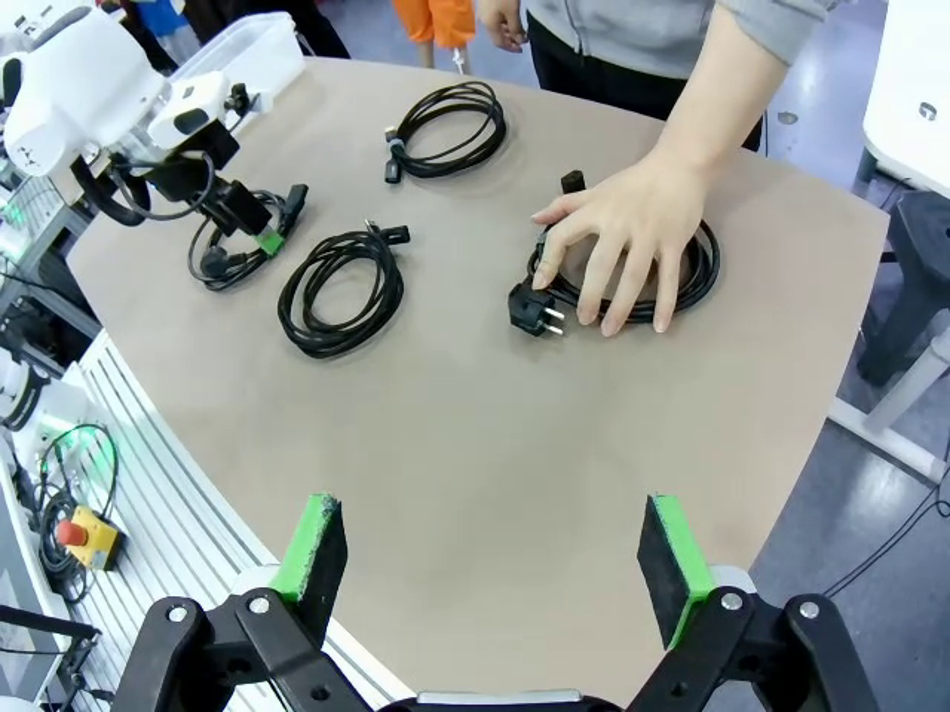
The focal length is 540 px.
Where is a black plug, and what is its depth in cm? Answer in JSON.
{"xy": [532, 310], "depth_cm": 44.3}
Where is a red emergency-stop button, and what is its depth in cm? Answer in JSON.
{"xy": [70, 534], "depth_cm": 59.2}
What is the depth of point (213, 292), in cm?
62.4
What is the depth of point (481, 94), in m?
0.620
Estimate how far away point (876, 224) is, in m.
0.412
